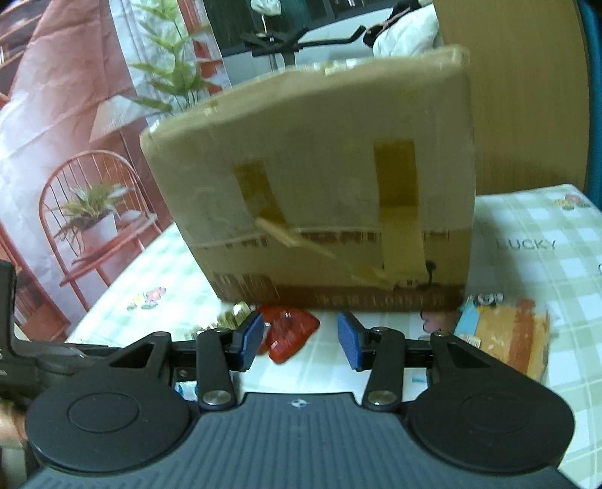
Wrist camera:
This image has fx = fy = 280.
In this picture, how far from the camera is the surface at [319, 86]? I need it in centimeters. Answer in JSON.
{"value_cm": 15.0}
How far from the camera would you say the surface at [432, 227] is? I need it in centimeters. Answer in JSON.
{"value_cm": 18.7}
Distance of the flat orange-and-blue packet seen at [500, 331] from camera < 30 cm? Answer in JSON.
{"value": true}
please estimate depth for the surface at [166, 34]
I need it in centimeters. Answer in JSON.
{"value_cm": 73.1}
